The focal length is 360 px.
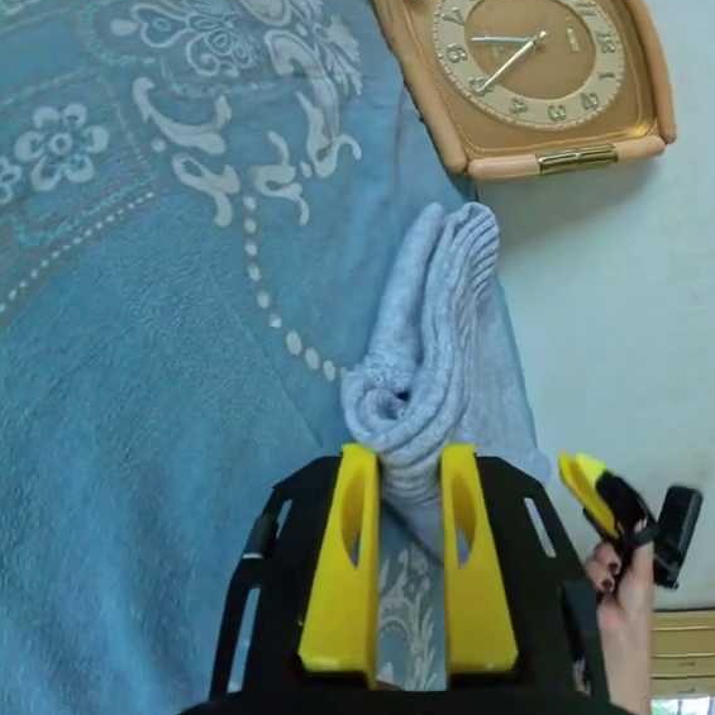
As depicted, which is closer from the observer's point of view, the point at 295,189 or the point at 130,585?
the point at 130,585

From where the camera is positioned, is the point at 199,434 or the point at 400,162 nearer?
the point at 199,434

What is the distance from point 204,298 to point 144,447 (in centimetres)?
7.7

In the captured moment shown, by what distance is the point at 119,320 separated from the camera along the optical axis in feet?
0.449

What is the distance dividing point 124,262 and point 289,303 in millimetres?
101

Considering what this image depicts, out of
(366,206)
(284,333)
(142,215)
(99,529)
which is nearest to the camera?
(99,529)

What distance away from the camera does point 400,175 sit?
1.283 feet

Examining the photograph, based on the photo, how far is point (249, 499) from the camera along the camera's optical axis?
168 mm

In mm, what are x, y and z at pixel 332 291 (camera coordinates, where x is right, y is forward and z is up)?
(-18, 258, 47)

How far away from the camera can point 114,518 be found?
113mm

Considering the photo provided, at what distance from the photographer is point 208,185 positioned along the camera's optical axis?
18.5cm

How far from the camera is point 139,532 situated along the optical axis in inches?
4.71

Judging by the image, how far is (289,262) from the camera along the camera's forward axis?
228 millimetres

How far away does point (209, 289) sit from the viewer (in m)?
0.177

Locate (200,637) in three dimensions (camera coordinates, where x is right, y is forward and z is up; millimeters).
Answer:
(-79, 121, -120)

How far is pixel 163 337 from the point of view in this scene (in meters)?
0.153

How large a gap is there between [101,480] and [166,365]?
0.185 ft

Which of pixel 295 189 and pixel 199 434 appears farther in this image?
pixel 295 189

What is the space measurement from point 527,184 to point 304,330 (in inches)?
25.56

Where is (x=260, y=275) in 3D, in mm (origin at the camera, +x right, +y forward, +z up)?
(-56, 207, 49)

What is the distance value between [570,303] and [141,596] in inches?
34.37

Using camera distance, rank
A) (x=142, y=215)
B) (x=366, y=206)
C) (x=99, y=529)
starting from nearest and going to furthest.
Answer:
(x=99, y=529)
(x=142, y=215)
(x=366, y=206)

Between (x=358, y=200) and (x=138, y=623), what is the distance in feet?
1.084
